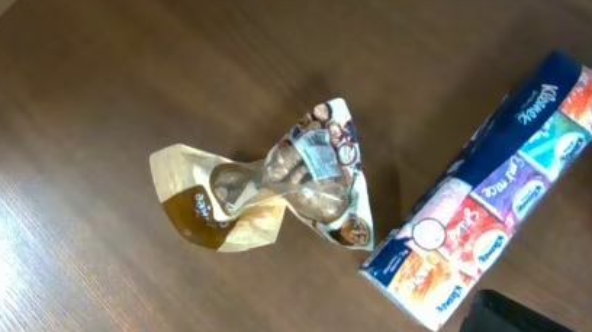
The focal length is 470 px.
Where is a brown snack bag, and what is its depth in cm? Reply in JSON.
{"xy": [224, 197], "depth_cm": 44.2}
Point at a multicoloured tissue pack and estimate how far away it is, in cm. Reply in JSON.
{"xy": [437, 254], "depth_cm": 39.7}
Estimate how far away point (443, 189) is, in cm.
41.1
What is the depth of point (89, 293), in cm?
48.8
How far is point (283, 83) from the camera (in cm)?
50.9
